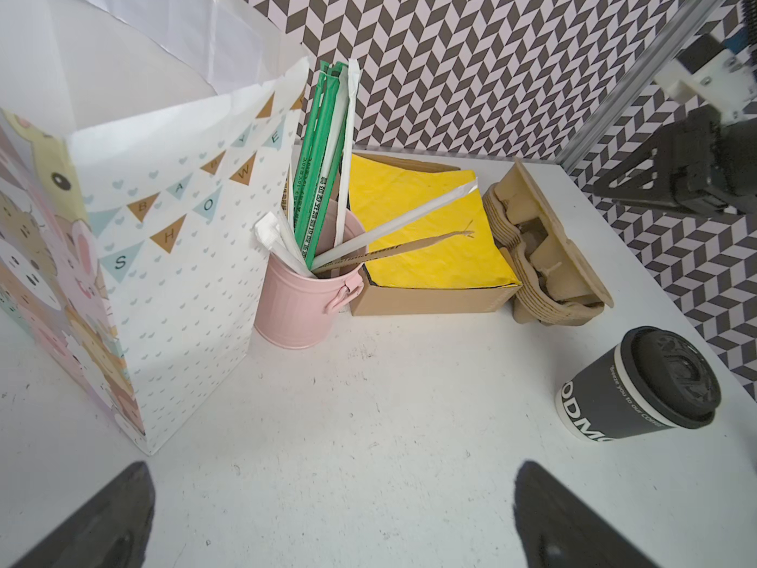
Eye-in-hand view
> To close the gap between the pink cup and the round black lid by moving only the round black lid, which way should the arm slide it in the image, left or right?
left
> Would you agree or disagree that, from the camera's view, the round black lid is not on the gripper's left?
agree
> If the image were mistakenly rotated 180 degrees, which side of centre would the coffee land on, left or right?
left
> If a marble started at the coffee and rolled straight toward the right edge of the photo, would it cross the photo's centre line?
no
